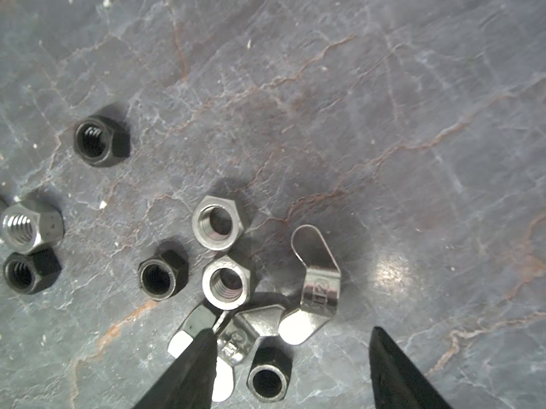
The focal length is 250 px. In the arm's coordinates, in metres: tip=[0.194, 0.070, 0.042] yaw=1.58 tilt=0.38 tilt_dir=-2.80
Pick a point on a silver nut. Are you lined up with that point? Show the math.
Silver nut: pixel (31, 221)
Where the gripper would land: (296, 313)
Gap right in the image ≈ -0.135 m
Gap up in the image ≈ 0.040 m
Image right, in the arm's axes = (cos(yaw), sin(yaw)) = (cos(1.58), sin(1.58)) = (-0.009, 1.000)
Image up, in the arm's axes = (-sin(yaw), cos(yaw)) = (-1.000, -0.009)
Move = gap right · image right + gap up · image up = -0.135 · (-0.009, 1.000) + 0.040 · (-1.000, -0.009) = (-0.039, -0.135) m
Goal = tip + move = (0.194, 0.070) + (-0.039, -0.135) = (0.155, -0.065) m
Distance to move = √((-0.039)² + (-0.135)²) = 0.141 m
Lined up (within 0.02 m)? 0.141 ≥ 0.02, so no
